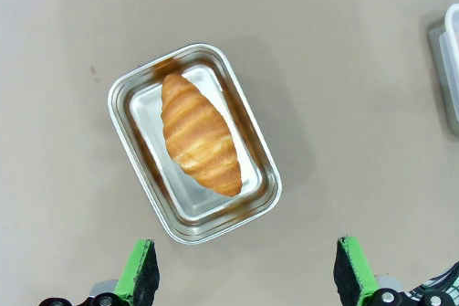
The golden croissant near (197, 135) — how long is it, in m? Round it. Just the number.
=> 0.13
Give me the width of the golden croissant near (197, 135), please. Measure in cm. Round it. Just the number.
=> 7
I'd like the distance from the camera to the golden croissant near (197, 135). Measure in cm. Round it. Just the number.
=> 33
